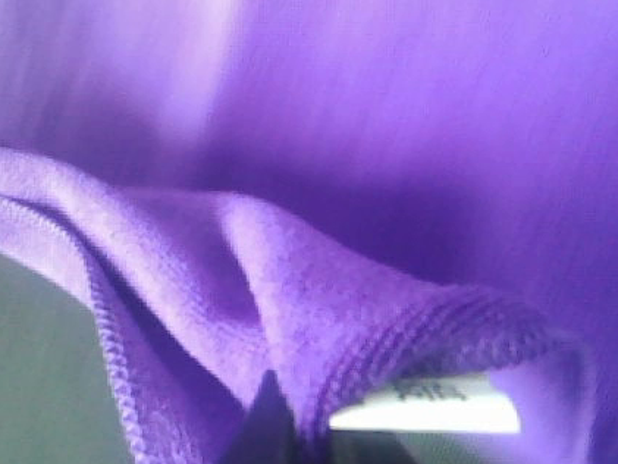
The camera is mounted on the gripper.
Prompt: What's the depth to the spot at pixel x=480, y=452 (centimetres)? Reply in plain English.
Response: The z-distance from the camera to the spot at pixel x=480, y=452 is 20.9 centimetres.

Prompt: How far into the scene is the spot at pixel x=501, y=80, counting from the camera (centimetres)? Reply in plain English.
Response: Measured from the camera, the spot at pixel x=501, y=80 is 19.3 centimetres away.

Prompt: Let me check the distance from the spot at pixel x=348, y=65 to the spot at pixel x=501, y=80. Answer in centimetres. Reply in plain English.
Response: The distance of the spot at pixel x=348, y=65 from the spot at pixel x=501, y=80 is about 4.6 centimetres.

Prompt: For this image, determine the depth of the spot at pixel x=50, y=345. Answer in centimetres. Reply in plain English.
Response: The distance between the lens and the spot at pixel x=50, y=345 is 31.5 centimetres.

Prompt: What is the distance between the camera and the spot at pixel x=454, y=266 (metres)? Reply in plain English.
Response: The spot at pixel x=454, y=266 lies at roughly 0.206 metres from the camera.

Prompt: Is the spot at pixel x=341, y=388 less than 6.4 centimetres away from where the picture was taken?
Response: No.

